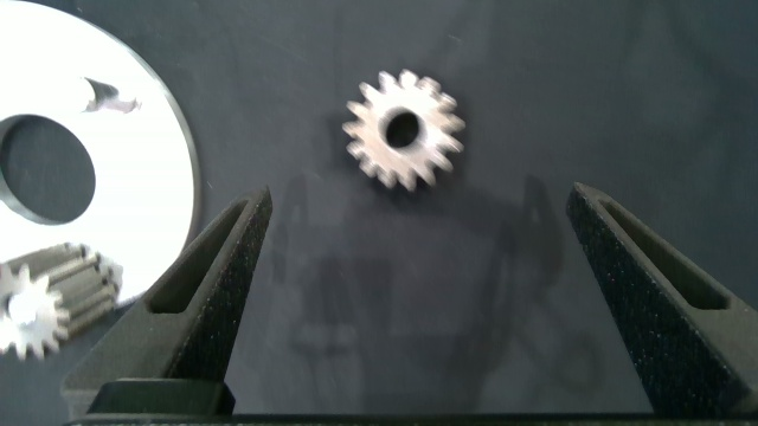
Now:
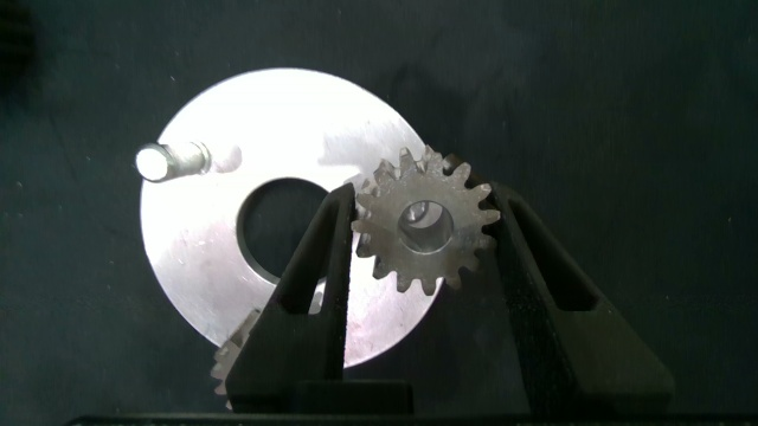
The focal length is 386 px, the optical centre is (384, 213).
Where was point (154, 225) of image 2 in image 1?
out of view
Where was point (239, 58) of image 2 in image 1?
out of view
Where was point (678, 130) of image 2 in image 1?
out of view
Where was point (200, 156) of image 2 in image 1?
out of view
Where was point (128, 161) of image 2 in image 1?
out of view
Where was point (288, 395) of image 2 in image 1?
on the gripper
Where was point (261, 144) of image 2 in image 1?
out of view
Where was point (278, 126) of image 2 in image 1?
out of view
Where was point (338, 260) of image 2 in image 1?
on the gripper
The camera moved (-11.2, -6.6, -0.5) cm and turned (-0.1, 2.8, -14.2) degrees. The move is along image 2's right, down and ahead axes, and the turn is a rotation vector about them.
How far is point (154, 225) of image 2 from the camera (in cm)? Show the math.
In image 1: out of view, so can't triangulate
Estimated depth ≈ 17.0 cm
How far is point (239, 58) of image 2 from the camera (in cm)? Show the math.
In image 1: out of view, so can't triangulate
Estimated depth ≈ 15.9 cm
